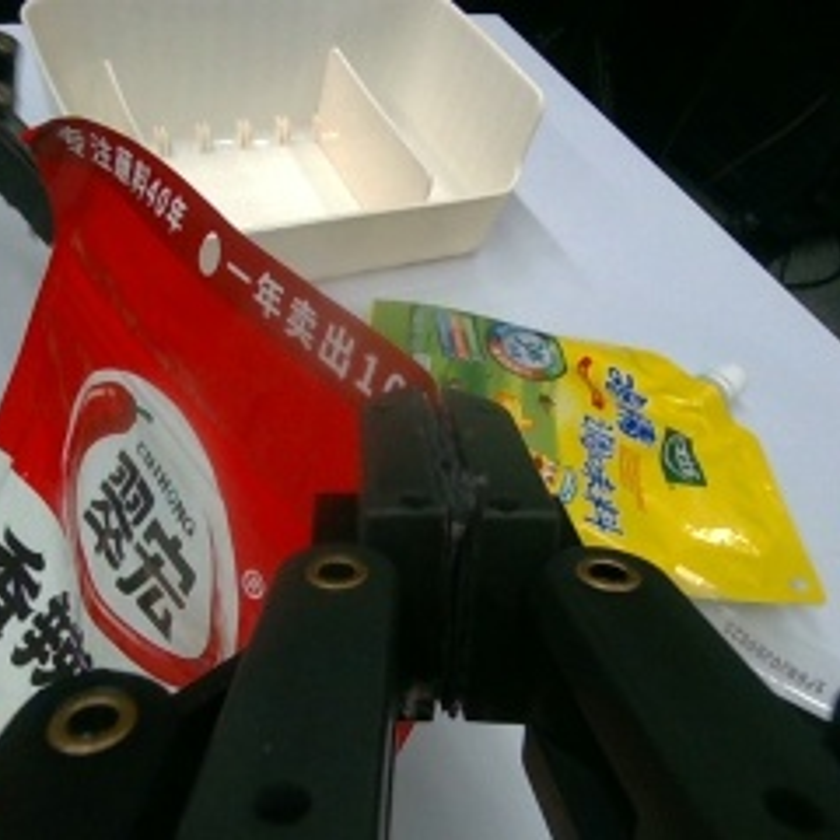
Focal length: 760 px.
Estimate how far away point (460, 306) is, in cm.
41.4
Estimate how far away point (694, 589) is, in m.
0.30
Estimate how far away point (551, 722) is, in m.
0.07
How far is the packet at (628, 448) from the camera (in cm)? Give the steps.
True size ~ 21.1 cm
Endpoints: (375, 322), (795, 532)
Apparent size = sqrt((795 - 375)**2 + (532 - 322)**2) = 470 px
Distance = focal length * true size / apparent size = 760 * 21.1 / 470 = 34.1 cm
